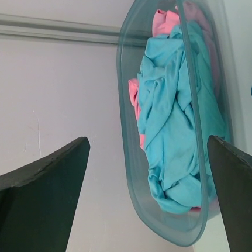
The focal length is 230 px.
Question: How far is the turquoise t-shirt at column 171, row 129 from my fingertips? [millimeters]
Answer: Estimated at 199 mm.

